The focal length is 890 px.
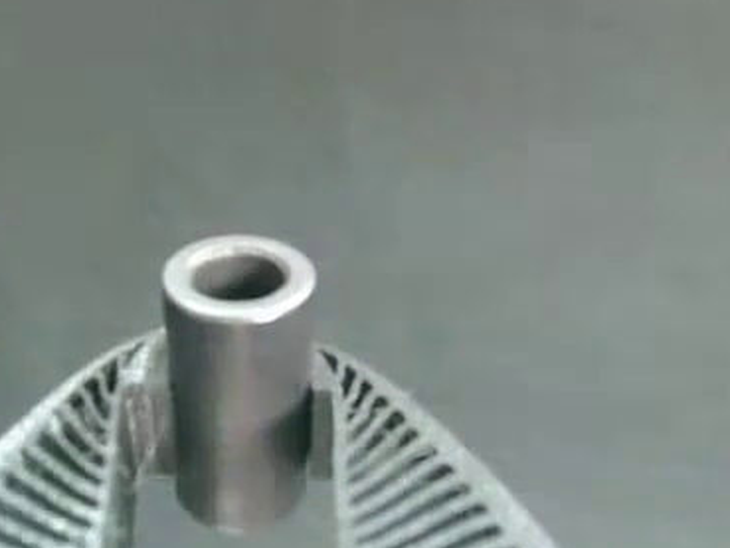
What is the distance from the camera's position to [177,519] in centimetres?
22.4

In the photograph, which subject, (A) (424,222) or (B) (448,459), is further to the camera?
(A) (424,222)

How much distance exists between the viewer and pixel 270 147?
0.913ft

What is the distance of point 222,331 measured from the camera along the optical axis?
0.11 m

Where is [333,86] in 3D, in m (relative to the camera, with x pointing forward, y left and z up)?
(0.296, 0.011, 0.063)

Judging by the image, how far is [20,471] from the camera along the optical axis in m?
0.10

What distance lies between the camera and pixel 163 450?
122 mm

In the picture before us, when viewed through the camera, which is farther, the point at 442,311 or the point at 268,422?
the point at 442,311

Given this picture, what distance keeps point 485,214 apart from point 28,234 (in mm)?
141

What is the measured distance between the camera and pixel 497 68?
1.050 feet

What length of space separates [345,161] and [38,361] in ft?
0.37

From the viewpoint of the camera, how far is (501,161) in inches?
11.89

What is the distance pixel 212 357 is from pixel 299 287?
0.55 inches

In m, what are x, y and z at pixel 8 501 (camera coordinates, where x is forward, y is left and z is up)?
(0.092, 0.037, -0.024)

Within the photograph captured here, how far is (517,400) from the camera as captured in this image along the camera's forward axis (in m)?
0.27

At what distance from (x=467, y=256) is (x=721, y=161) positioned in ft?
0.37

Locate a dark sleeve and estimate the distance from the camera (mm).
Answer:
(236, 386), 113 mm
